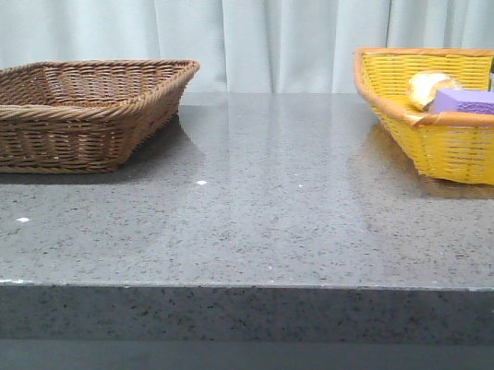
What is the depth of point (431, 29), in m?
0.81
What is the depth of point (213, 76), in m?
0.83
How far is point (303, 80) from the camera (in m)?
0.83
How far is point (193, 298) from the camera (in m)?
0.25
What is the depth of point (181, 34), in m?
0.80
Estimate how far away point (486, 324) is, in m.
0.26
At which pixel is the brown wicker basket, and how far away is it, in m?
(147, 93), 0.669 m
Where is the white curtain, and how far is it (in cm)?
(237, 46), 79.8 cm
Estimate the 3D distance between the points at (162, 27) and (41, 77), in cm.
24.1
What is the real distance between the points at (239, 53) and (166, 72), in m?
0.19
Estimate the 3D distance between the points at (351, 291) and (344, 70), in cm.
64.9
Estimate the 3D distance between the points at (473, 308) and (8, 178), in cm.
39.6
